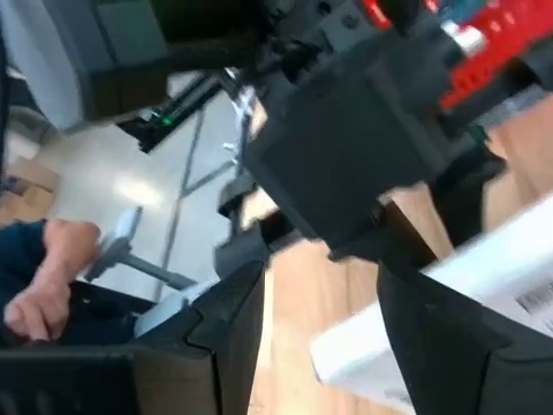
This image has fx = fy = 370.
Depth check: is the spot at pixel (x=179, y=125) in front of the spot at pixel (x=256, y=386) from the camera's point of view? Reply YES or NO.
NO
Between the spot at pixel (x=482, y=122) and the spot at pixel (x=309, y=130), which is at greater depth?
the spot at pixel (x=482, y=122)
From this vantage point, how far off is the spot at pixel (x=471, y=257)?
118 mm
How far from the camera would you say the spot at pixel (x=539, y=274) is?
109 mm
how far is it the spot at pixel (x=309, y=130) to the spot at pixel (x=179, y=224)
2196 mm
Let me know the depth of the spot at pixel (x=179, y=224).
2210 mm
